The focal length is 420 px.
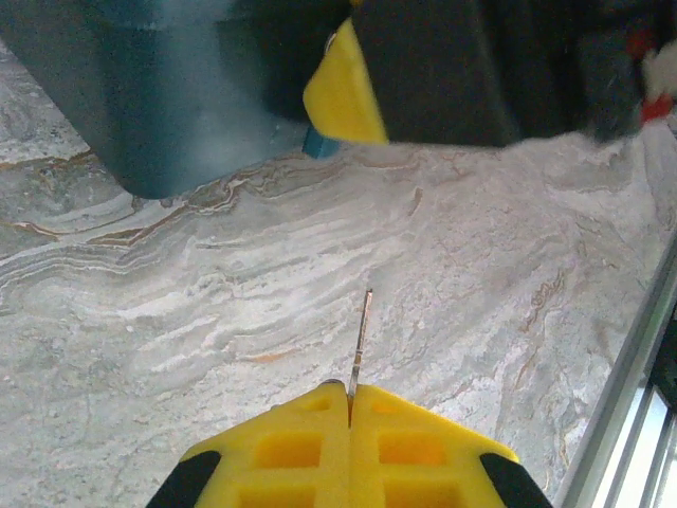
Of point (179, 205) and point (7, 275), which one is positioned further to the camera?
point (179, 205)

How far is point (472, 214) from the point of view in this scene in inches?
11.44

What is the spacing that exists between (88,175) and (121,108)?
0.238 ft

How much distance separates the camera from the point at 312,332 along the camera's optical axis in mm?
205

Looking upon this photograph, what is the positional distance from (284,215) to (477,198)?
6.03 inches

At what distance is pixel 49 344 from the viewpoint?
15.2 cm

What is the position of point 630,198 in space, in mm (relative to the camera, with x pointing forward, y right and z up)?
(421, 295, 58)

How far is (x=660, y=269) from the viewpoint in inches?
16.03

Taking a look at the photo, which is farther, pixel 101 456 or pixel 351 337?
pixel 351 337

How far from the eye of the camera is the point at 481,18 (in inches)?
3.90

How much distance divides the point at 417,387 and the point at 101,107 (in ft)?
0.629

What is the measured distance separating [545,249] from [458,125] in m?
0.247

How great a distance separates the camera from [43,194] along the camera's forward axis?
16.5 centimetres

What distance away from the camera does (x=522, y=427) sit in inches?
10.00

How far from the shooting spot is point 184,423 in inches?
6.52

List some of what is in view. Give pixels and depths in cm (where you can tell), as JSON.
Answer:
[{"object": "rail", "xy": [635, 349], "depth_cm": 34.2}, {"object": "key", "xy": [361, 339]}, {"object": "padlock", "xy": [321, 144], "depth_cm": 15.3}, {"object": "blue-and-yellow printed box", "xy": [159, 95], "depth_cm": 11.5}]

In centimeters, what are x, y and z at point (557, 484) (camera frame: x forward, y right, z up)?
(25.5, 13.3, -14.2)

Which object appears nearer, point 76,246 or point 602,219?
point 76,246
